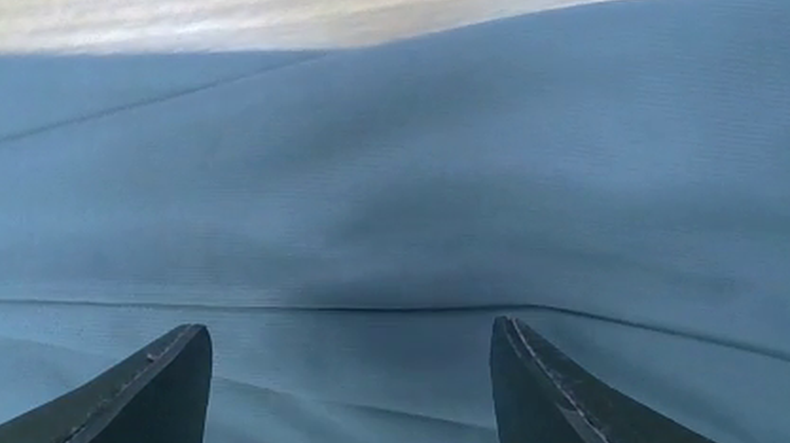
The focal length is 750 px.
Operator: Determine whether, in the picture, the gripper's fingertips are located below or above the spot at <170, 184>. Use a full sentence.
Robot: In the picture, the gripper's fingertips are below the spot at <170, 184>.
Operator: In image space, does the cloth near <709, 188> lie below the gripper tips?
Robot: No.
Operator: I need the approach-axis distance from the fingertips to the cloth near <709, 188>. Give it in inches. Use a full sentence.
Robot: Along where the gripper points, the separation between its tips and the cloth near <709, 188> is 1.7 in.
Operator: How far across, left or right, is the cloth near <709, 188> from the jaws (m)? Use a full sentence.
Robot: The side offset from the fingertips to the cloth near <709, 188> works out to 0.086 m right.
